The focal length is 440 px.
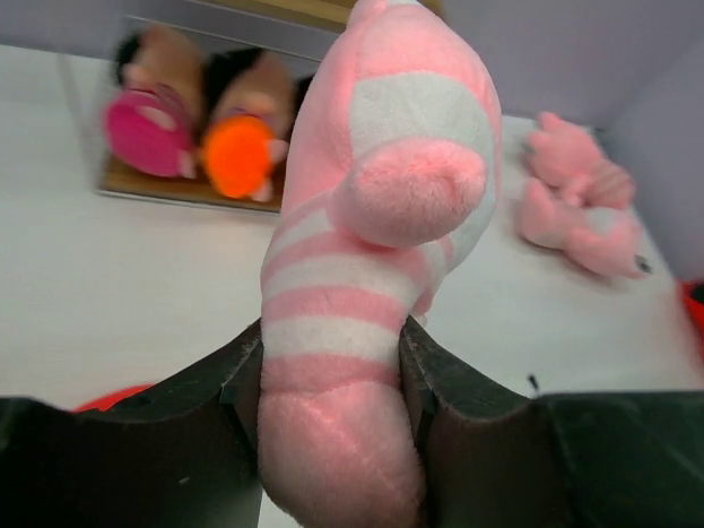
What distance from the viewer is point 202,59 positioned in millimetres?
482

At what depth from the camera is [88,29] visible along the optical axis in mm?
539

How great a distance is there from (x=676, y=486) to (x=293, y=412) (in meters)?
0.080

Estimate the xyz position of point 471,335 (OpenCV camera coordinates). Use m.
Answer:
(0.145, 0.086, 0.531)

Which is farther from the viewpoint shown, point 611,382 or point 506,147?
point 506,147

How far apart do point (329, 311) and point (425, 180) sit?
0.040 m

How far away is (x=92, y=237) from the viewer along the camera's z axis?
44.9cm

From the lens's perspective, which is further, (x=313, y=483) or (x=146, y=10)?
(x=146, y=10)

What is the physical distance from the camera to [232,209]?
0.516m

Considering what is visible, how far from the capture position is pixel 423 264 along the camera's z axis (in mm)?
133

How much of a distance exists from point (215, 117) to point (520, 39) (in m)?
0.477

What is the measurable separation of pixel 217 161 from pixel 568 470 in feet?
1.456

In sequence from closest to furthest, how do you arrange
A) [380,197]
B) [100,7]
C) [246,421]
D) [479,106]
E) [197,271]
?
[246,421], [380,197], [479,106], [197,271], [100,7]

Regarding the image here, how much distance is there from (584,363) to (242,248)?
0.453 meters

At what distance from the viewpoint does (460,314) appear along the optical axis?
541mm

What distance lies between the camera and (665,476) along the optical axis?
0.099ft

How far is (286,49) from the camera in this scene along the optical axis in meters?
0.606

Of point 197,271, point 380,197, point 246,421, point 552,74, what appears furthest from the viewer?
point 552,74

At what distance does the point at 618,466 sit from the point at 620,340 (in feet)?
2.224

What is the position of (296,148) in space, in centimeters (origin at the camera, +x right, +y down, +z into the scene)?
(-1.9, -3.9, 15.1)

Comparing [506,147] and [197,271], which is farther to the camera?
[506,147]

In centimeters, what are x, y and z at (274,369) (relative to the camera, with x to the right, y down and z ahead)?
(-1.9, 2.6, 10.8)

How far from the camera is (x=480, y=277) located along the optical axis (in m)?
0.582
